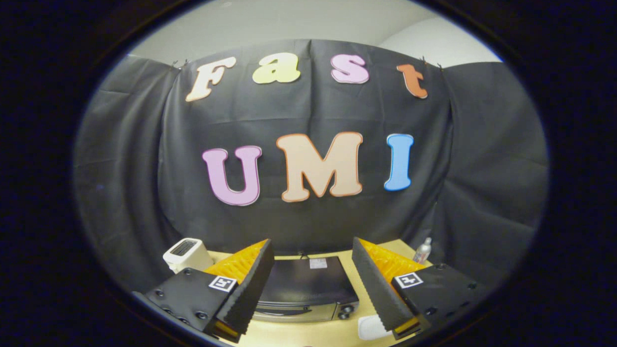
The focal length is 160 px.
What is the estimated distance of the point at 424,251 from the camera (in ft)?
1.45

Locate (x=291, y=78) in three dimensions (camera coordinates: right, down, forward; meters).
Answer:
(-0.081, -0.494, 0.620)

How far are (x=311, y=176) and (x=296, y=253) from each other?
455 millimetres

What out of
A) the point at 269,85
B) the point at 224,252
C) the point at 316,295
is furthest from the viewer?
the point at 224,252

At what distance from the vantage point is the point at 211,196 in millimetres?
673

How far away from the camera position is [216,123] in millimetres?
633

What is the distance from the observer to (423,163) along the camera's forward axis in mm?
698

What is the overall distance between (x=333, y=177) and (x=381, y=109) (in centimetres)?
43.2

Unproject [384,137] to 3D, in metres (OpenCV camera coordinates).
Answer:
(0.343, -0.191, 0.667)

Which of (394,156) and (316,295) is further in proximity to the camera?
(394,156)

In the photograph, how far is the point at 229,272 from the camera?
77 millimetres

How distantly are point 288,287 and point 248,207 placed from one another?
464 millimetres

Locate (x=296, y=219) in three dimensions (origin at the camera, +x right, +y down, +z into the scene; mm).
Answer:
(-55, 233, 695)

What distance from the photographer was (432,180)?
0.72 meters

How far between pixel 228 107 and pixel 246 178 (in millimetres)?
386

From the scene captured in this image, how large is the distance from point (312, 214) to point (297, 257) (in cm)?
27.8

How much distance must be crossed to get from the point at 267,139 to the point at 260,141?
33 mm

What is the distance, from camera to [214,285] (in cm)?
5.3

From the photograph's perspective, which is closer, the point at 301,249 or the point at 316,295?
the point at 316,295

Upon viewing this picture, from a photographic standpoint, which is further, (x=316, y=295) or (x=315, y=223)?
(x=315, y=223)

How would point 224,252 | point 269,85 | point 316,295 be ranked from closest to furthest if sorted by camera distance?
point 316,295, point 269,85, point 224,252

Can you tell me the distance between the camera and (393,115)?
656 mm

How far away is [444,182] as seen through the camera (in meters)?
0.74
